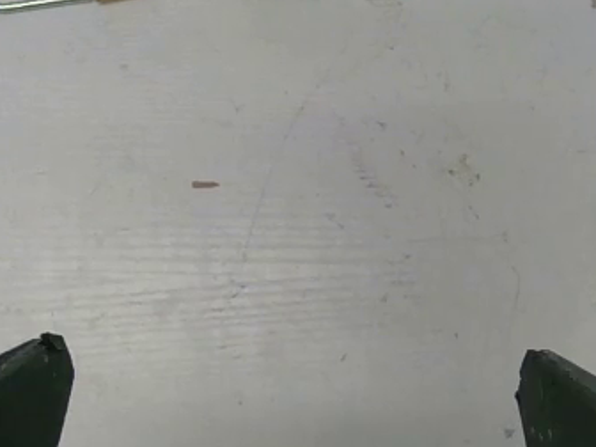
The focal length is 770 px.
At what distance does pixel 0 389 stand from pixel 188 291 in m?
0.239

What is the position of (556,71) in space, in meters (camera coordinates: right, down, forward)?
(0.130, -0.076, 0.388)

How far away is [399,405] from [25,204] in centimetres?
19.8

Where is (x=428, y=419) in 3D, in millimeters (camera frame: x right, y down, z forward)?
(61, 92, 354)

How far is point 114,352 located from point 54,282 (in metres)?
0.043

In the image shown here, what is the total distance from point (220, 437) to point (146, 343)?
5.5 centimetres

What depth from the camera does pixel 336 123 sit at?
14.85 inches

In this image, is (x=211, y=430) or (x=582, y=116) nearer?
(x=211, y=430)

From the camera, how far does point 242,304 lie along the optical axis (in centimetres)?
35.9

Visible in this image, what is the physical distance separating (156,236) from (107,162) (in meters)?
0.043

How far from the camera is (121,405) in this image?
0.348 metres

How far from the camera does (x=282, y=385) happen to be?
35.3cm

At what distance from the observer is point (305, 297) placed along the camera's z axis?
36.1 centimetres

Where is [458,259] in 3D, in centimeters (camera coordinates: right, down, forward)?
(7.7, 1.8, 36.8)

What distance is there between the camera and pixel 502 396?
35.7 cm

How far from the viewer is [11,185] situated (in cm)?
36.4

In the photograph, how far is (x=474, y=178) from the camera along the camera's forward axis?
14.79 inches

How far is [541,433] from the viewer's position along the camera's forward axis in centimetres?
13.2

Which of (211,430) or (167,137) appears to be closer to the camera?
(211,430)

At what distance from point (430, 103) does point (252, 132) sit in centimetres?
8.8

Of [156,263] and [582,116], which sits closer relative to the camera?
[156,263]
